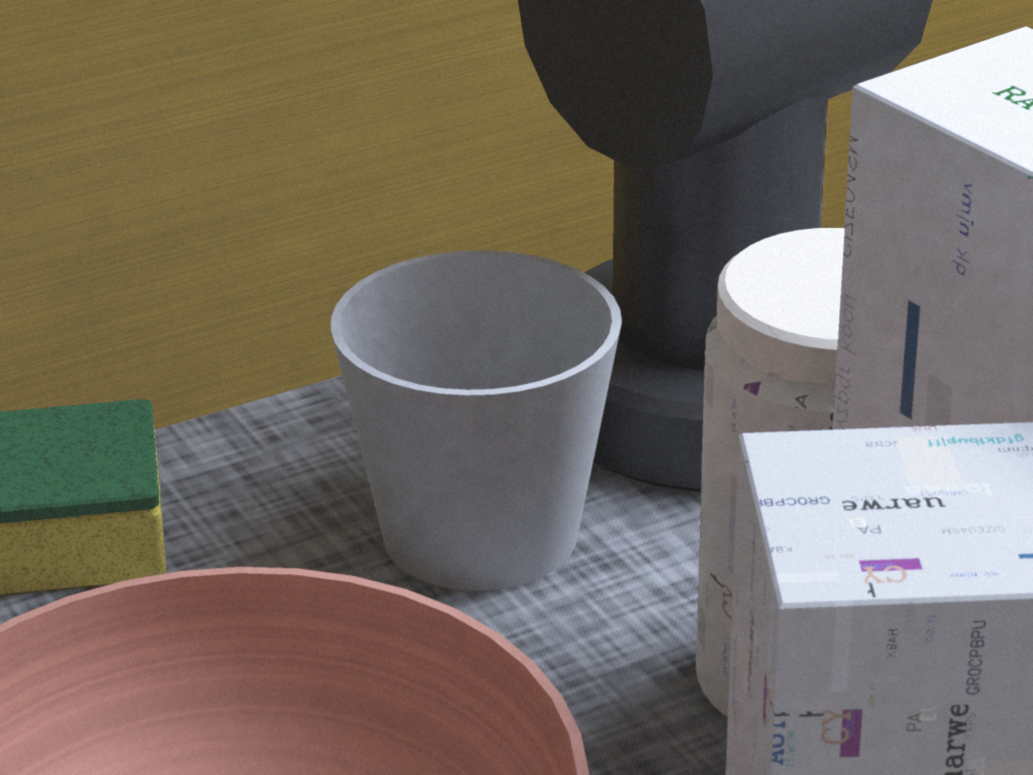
In this image, the depth of the cup at (479, 450) is roughly 825 mm.
As the crow flies, the cup at (479, 450) to pixel (521, 764) is 134 mm.
Depth comparison of pixel (409, 769) and pixel (856, 658): the farther is pixel (409, 769).
The 3D distance between pixel (409, 769) and pixel (1016, 583) comes to 256 mm.
